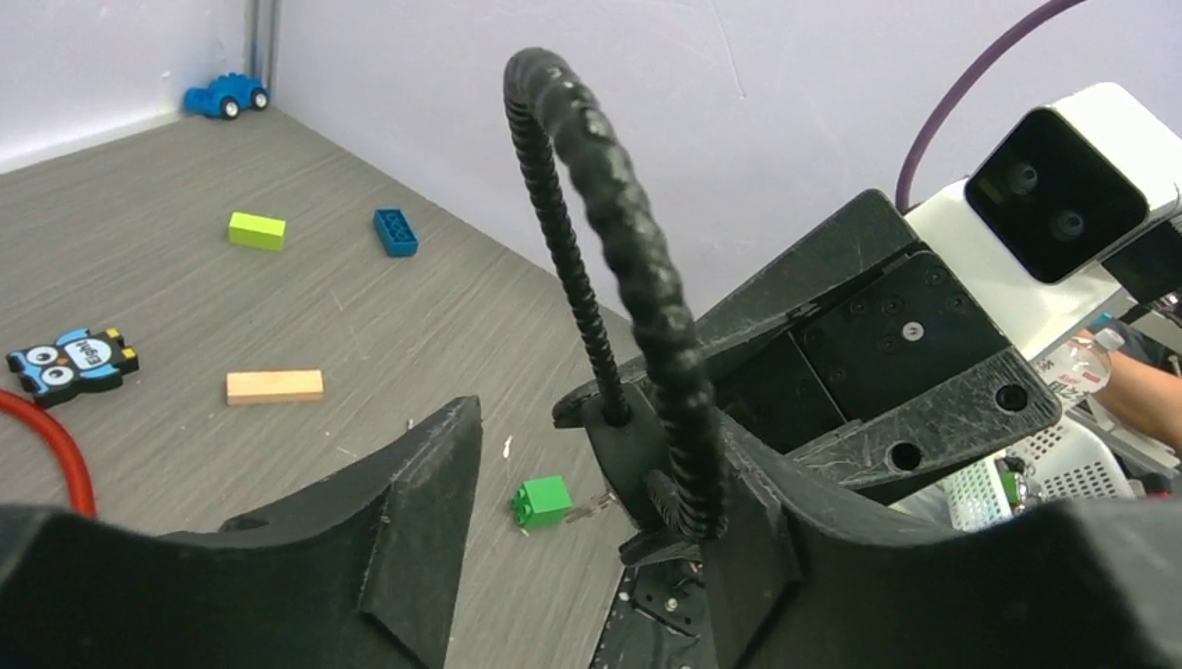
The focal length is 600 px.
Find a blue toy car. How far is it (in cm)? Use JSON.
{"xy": [236, 94], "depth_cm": 76.5}
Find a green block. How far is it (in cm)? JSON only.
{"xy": [257, 230], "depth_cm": 62.5}
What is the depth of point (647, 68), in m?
0.67
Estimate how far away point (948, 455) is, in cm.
16.1
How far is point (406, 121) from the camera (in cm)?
79.9
